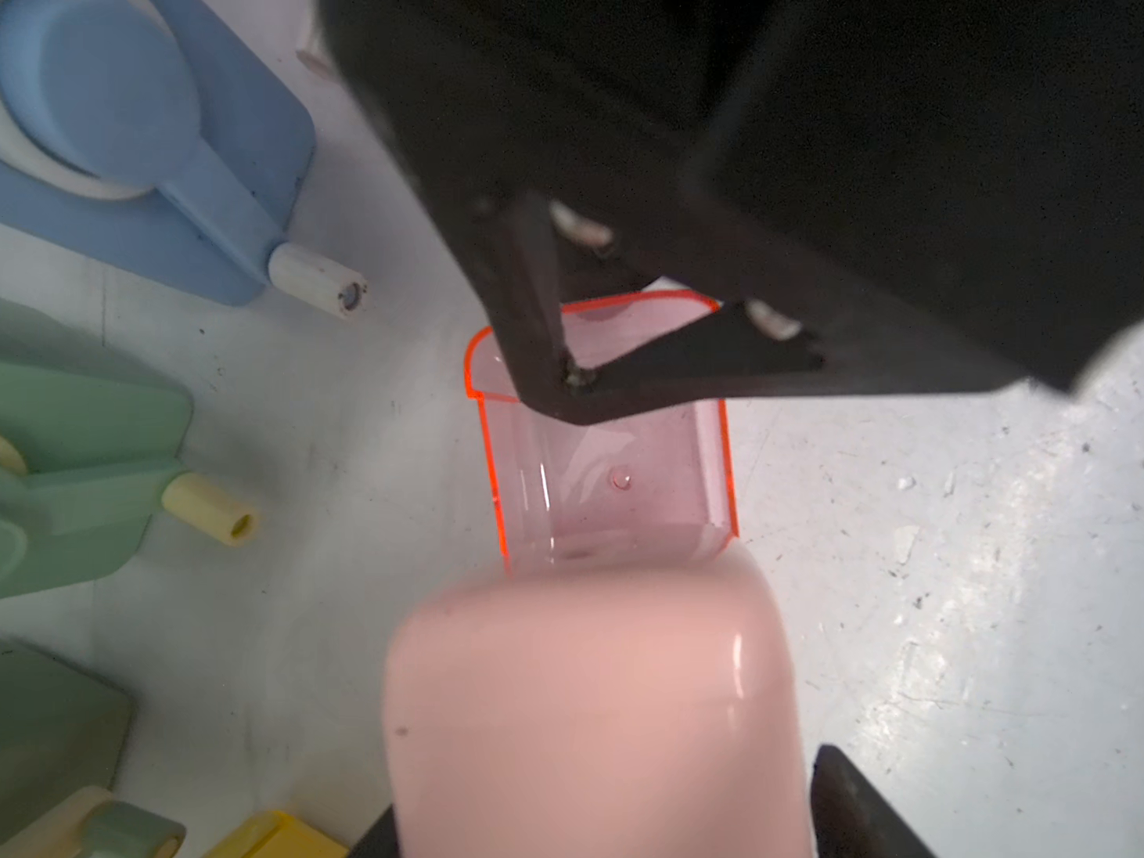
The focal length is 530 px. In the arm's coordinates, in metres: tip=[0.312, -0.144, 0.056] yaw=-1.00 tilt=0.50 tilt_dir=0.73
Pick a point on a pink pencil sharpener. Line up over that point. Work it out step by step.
Pink pencil sharpener: pixel (595, 748)
Going straight down, the gripper lands at: (631, 686)
Error right in the image ≈ 0.002 m
Error up in the image ≈ 0.021 m, after correcting for the viewing angle (in raw pixels, the point is below the landing spot)
Image right, in the arm's axes = (cos(yaw), sin(yaw)) = (cos(-1.00), sin(-1.00)) = (0.540, -0.841)
Image up, in the arm's axes = (-sin(yaw), cos(yaw)) = (0.841, 0.540)
Move = error right × image right + error up × image up = 0.002 × (0.540, -0.841) + 0.021 × (0.841, 0.540) = (0.019, 0.010) m
Target = tip + move = (0.312, -0.144) + (0.019, 0.010) = (0.331, -0.134) m
Distance to move = √(0.019² + 0.010²) = 0.021 m
Already lined up (within 0.02 m)? 0.021 ≥ 0.02, so no
